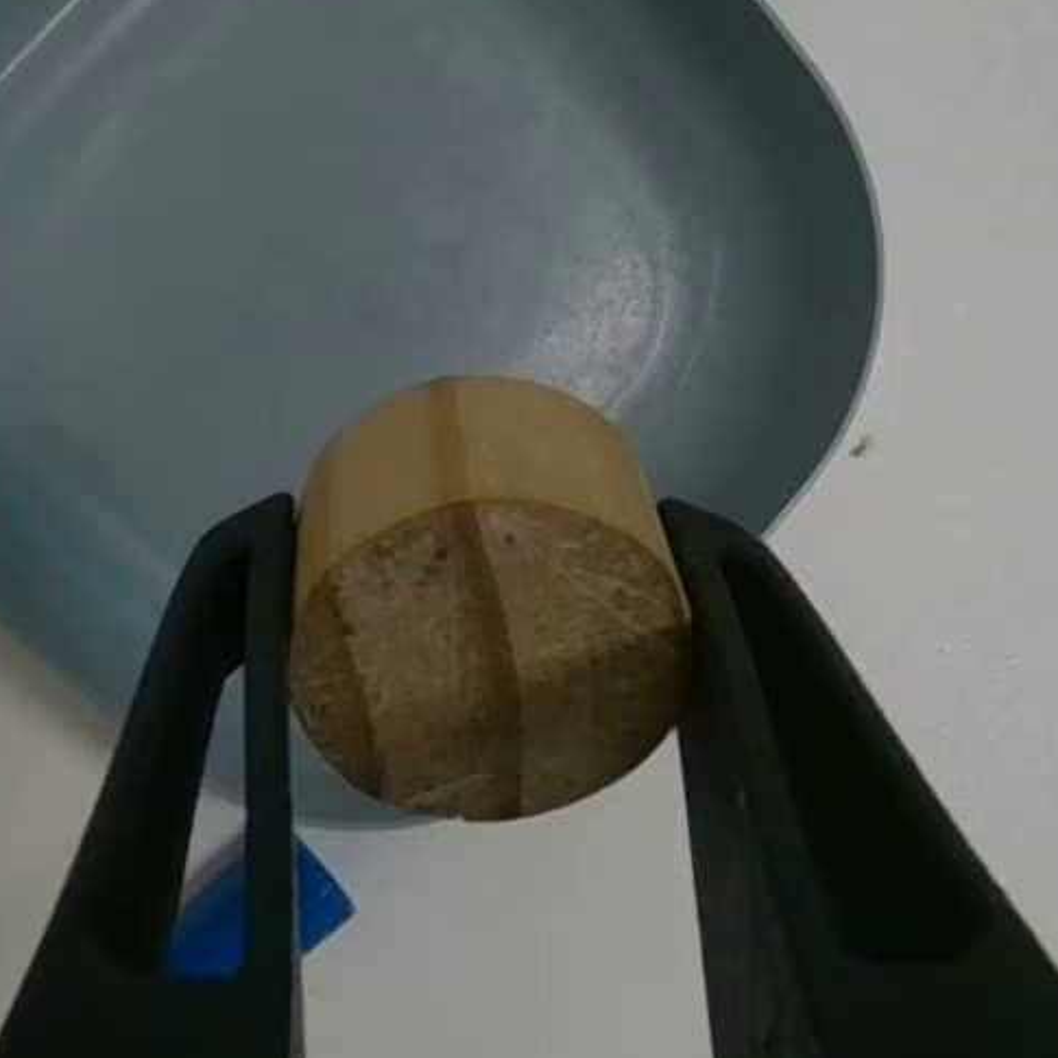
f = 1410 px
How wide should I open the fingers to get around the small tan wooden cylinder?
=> 30 mm
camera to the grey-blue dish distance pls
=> 207 mm
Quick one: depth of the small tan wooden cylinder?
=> 108 mm
